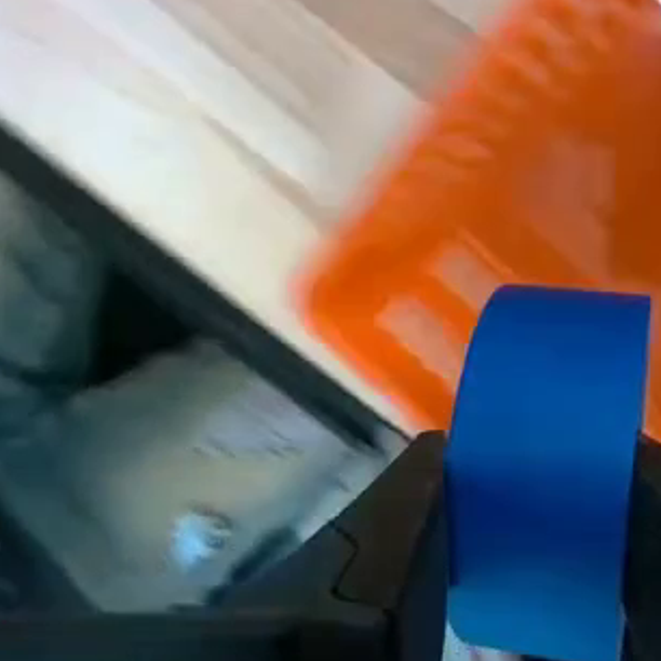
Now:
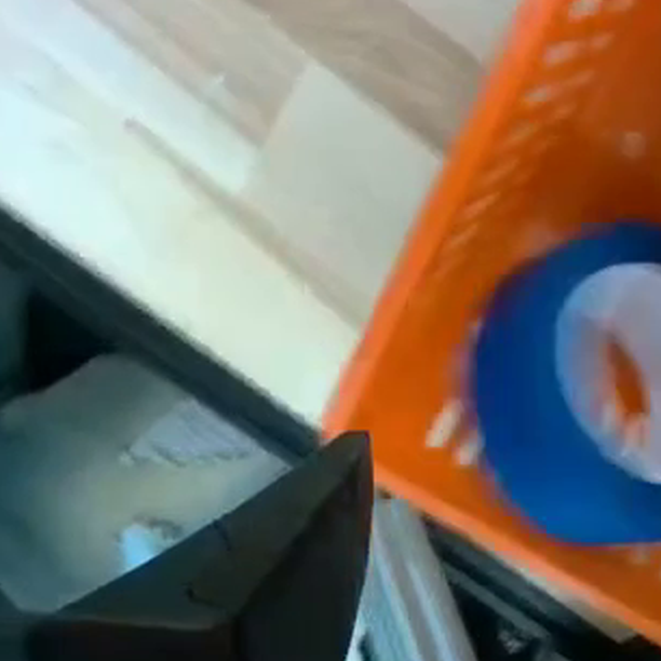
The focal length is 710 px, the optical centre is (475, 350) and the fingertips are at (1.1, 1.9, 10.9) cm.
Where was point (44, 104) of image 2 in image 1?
[131, 99]
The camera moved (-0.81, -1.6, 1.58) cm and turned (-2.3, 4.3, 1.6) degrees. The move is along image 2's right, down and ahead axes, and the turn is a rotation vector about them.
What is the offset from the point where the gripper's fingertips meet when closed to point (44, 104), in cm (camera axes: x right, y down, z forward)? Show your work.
Match in image 1: (131, 99)
Lens distortion: small
Corrected for the turn = (131, 99) rotated by (2.3, -4.3, -1.6) degrees = (49, 66)
Shift in y = 66 - 104 = -38 px
Pixels from centre = 66 - 350 = -284 px
Depth = (focal length * move down - pixels from centre * move ahead) / shift = (710 * (-1.6) - (-284) * 1.58) / (-38) = (-1136 - (-448.72)) / (-38) = -687.28 / (-38) = 18.1 cm
Right of the camera ~ -11.1 cm
Down from the camera ~ -6.4 cm
Offset = (right, down, depth) - fingertips = (-11.1, -6.4, 18.1) - (1.1, 1.9, 10.9) = (-12.2, -8.3, 7.2) cm
Between the fingers? no
